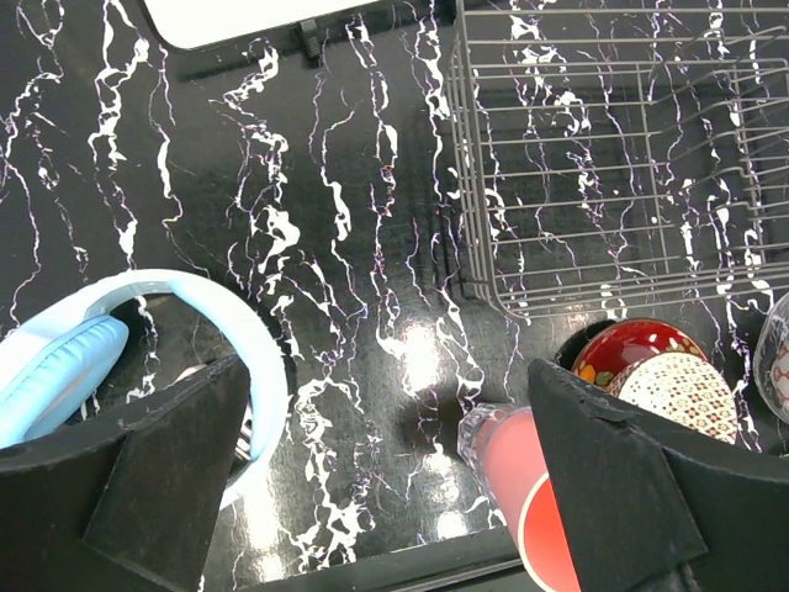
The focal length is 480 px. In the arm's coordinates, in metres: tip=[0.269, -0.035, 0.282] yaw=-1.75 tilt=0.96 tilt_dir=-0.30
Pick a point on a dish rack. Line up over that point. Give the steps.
Dish rack: pixel (620, 135)
Going straight down, the gripper lands at: (341, 349)
Error right in the picture: about 0.271 m
Error up in the picture: about 0.213 m
Picture right, in the arm's axes = (cos(yaw), sin(yaw)) = (cos(-1.75), sin(-1.75)) = (-0.178, -0.984)
Picture up, in the arm's axes = (-sin(yaw), cos(yaw)) = (0.984, -0.178)
Move = error right * picture right + error up * picture up = 0.271 * (-0.178, -0.984) + 0.213 * (0.984, -0.178) = (0.161, -0.305) m
Goal = tip + move = (0.269, -0.035) + (0.161, -0.305) = (0.430, -0.340) m
Distance to move = sqrt(0.161^2 + (-0.305)^2) = 0.345 m
Already lined up (within 0.02 m)? 0.345 >= 0.02, so no
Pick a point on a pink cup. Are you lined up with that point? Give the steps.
Pink cup: pixel (497, 440)
Going straight down, the gripper lands at: (341, 349)
Error right in the picture: about 0.106 m
Error up in the picture: about -0.062 m
Picture right, in the arm's axes = (cos(yaw), sin(yaw)) = (cos(-1.75), sin(-1.75)) = (-0.178, -0.984)
Picture up, in the arm's axes = (-sin(yaw), cos(yaw)) = (0.984, -0.178)
Move = error right * picture right + error up * picture up = 0.106 * (-0.178, -0.984) + (-0.062) * (0.984, -0.178) = (-0.080, -0.093) m
Goal = tip + move = (0.269, -0.035) + (-0.080, -0.093) = (0.189, -0.128) m
Distance to move = sqrt((-0.080)^2 + (-0.093)^2) = 0.123 m
Lined up (within 0.02 m)? 0.123 >= 0.02, so no
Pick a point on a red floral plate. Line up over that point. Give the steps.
Red floral plate: pixel (629, 342)
Going straight down, the gripper lands at: (341, 349)
Error right in the picture: about 0.258 m
Error up in the picture: about 0.008 m
Picture right, in the arm's axes = (cos(yaw), sin(yaw)) = (cos(-1.75), sin(-1.75)) = (-0.178, -0.984)
Picture up, in the arm's axes = (-sin(yaw), cos(yaw)) = (0.984, -0.178)
Move = error right * picture right + error up * picture up = 0.258 * (-0.178, -0.984) + 0.008 * (0.984, -0.178) = (-0.038, -0.255) m
Goal = tip + move = (0.269, -0.035) + (-0.038, -0.255) = (0.231, -0.290) m
Distance to move = sqrt((-0.038)^2 + (-0.255)^2) = 0.258 m
Already lined up (within 0.02 m)? 0.258 >= 0.02, so no
